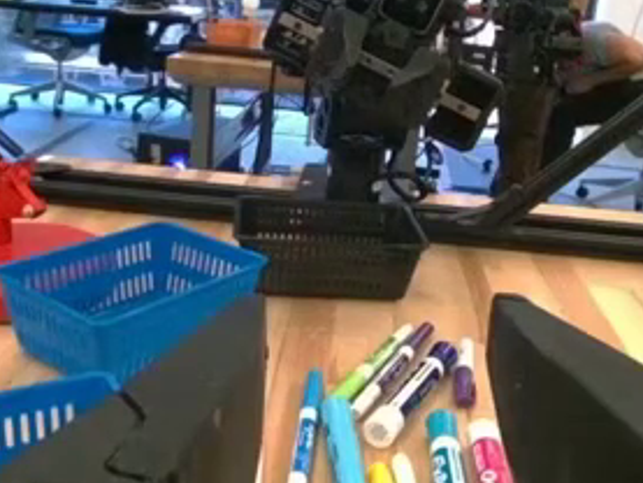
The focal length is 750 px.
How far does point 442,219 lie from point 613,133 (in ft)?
0.597

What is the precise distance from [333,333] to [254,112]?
2309mm

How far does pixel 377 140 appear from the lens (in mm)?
733

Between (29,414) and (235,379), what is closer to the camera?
(235,379)

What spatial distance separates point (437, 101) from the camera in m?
0.574

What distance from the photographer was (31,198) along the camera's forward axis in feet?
1.888

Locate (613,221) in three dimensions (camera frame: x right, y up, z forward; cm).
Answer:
(31.5, 2.2, 81.2)

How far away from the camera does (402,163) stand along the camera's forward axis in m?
0.780

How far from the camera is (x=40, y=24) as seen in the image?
3.756 m

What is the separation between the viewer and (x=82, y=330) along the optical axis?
1.399ft

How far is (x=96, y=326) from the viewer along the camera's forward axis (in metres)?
0.418

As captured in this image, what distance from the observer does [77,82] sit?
3926 millimetres

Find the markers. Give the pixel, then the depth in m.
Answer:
(405, 451), 0.428 m

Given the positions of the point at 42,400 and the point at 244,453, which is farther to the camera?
the point at 42,400

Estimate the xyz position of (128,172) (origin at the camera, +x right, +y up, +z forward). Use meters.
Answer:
(-0.218, 0.078, 0.847)

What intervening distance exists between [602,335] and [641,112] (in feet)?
0.783

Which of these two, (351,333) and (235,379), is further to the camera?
(351,333)

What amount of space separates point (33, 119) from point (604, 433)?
4.174 metres
